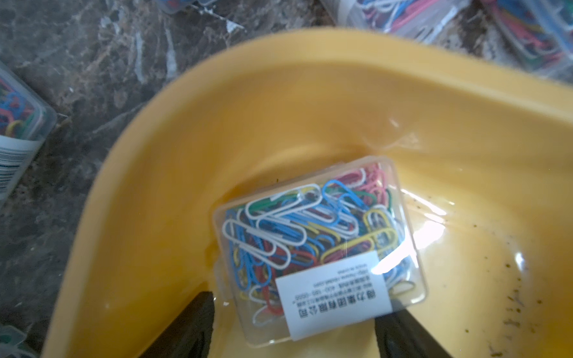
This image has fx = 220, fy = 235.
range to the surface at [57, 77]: 12 centimeters.
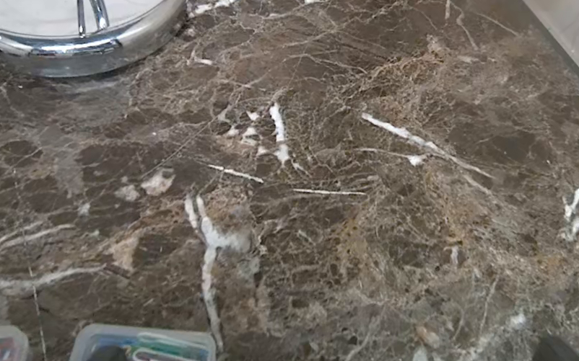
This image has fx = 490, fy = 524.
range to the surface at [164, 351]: 20 centimeters.
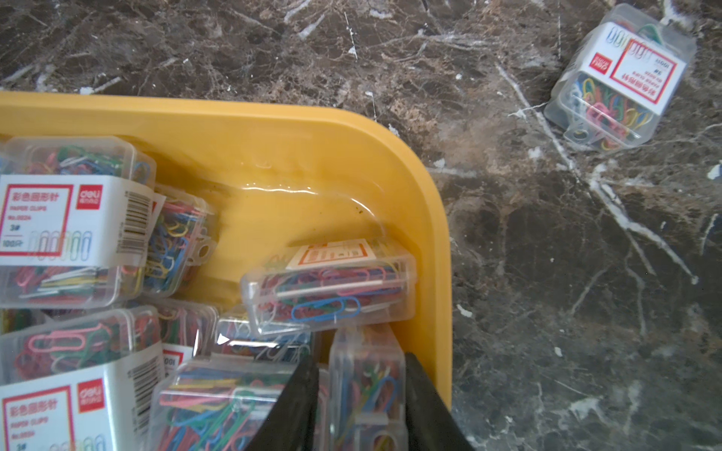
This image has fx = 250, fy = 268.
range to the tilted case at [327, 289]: 10 centimeters.
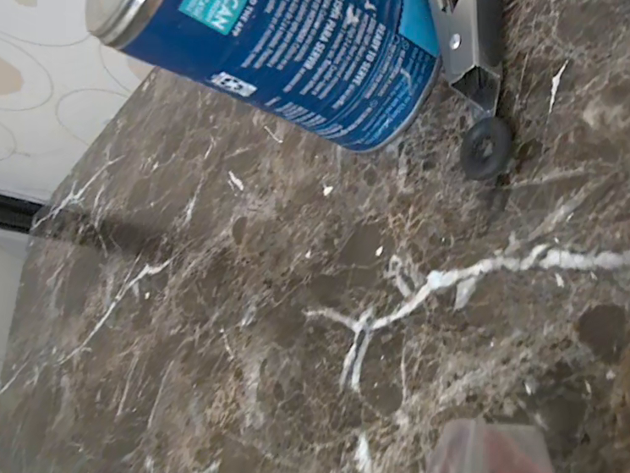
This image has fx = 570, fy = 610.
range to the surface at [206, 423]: 34 centimeters.
